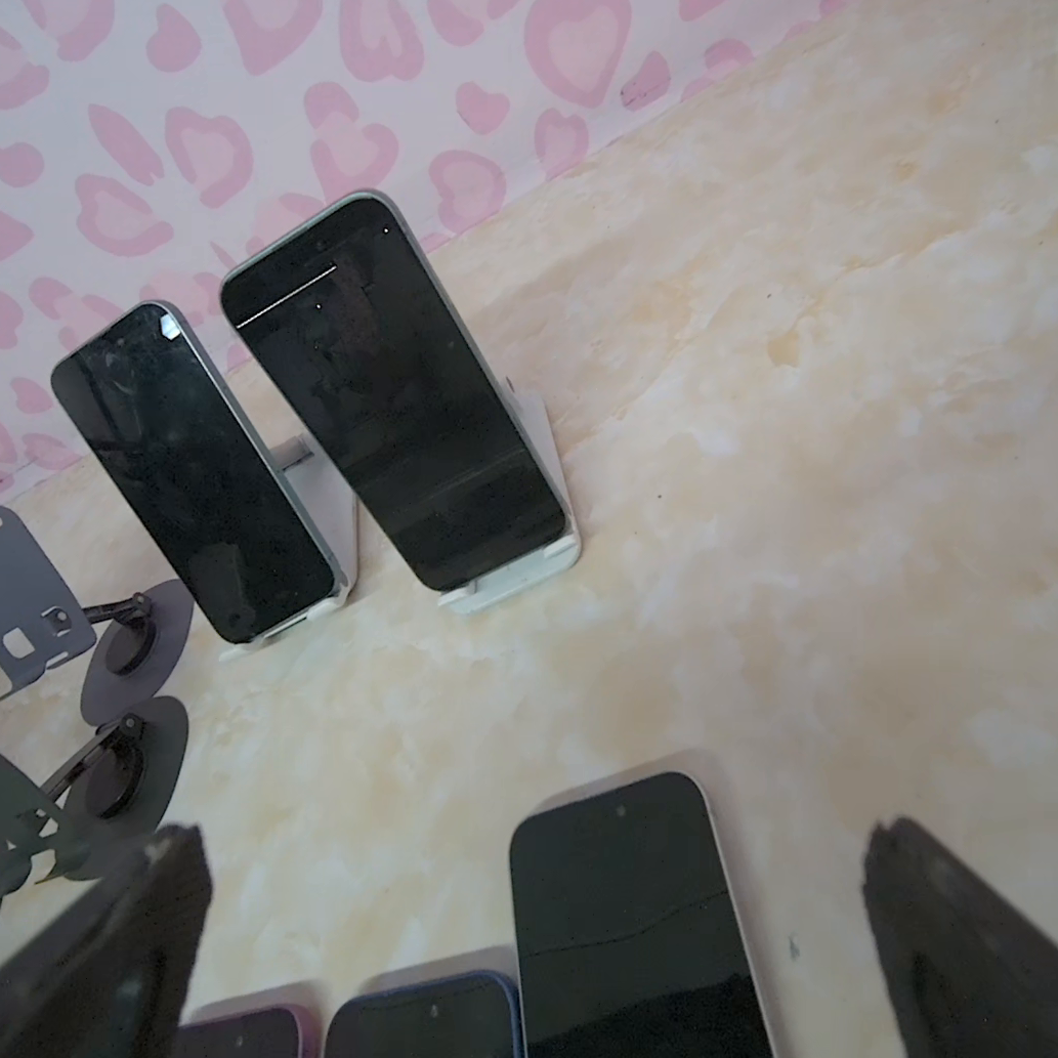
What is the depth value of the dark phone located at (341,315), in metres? Estimated at 0.243 m.
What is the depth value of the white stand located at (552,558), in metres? Estimated at 0.291 m.
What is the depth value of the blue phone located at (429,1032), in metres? Estimated at 0.214 m.
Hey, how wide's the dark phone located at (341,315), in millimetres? Just about 70 mm.
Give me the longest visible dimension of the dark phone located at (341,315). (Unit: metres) close to 0.143 m
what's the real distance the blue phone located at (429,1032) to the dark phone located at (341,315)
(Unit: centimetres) 21.8 cm or so.
